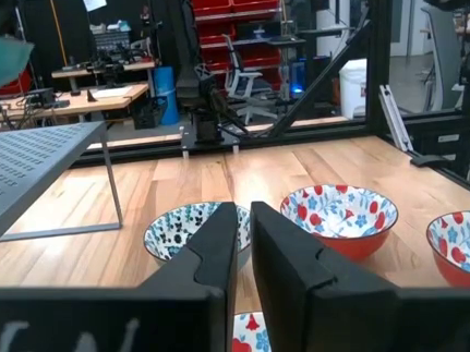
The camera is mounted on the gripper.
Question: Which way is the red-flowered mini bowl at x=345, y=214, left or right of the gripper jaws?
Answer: Right.

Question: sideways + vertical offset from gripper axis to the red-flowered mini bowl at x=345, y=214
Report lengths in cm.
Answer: 14.8 centimetres right, 15.2 centimetres down.

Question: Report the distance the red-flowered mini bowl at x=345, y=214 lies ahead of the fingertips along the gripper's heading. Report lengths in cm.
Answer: 28.1 centimetres.

